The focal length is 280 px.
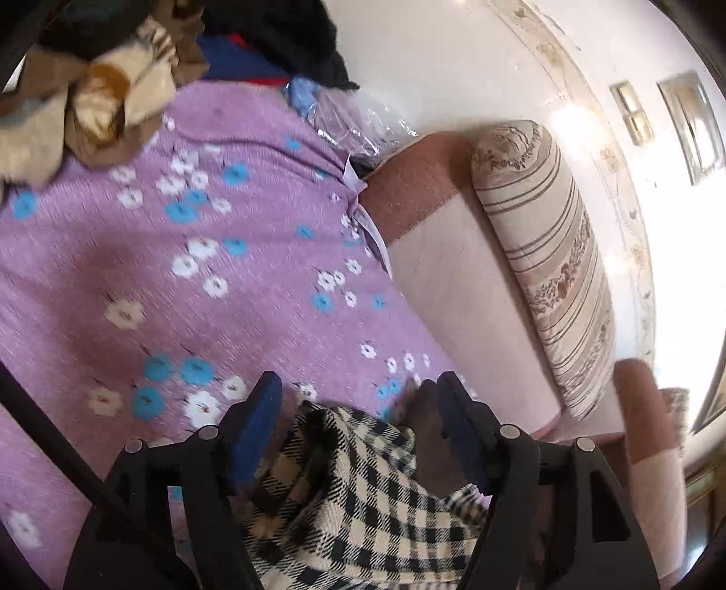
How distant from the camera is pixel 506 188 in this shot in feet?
1.122

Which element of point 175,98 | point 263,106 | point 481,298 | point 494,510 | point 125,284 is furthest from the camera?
point 481,298

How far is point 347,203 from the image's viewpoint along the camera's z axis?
389 mm

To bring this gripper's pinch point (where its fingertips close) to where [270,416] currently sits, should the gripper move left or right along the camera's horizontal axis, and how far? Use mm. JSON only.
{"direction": "left", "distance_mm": 34}

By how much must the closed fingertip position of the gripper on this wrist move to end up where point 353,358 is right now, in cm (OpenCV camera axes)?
(-0.8, 2.2, 15.5)

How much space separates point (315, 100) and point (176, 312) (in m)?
0.387

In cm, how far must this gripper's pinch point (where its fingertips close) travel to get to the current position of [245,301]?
12.8

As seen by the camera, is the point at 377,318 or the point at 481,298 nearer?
the point at 377,318

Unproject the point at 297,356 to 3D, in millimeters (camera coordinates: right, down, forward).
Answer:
(-55, 46, 232)

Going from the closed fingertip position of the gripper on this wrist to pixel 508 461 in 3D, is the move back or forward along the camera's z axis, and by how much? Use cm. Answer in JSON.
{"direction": "back", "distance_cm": 7.0}

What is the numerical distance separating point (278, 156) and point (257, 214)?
0.254 feet

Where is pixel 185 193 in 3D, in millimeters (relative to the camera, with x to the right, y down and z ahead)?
(-151, -95, 192)

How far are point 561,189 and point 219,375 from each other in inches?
21.86

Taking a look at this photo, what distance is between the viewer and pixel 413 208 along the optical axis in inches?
15.71

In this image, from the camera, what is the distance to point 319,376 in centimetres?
24.2

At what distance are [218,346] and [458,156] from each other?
1.456 ft

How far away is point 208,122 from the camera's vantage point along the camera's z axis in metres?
0.203

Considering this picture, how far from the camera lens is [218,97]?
0.208 metres

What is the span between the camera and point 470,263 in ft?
1.379

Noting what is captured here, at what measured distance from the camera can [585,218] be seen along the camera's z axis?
1.493 feet

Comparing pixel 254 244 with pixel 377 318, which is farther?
pixel 377 318

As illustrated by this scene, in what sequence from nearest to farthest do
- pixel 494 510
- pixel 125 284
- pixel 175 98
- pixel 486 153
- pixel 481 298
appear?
pixel 494 510 → pixel 125 284 → pixel 175 98 → pixel 486 153 → pixel 481 298

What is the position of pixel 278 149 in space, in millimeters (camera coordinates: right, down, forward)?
(-92, -170, 266)

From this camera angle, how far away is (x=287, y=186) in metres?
0.282

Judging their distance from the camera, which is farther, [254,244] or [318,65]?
[318,65]

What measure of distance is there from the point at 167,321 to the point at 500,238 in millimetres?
438

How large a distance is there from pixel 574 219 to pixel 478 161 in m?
0.242
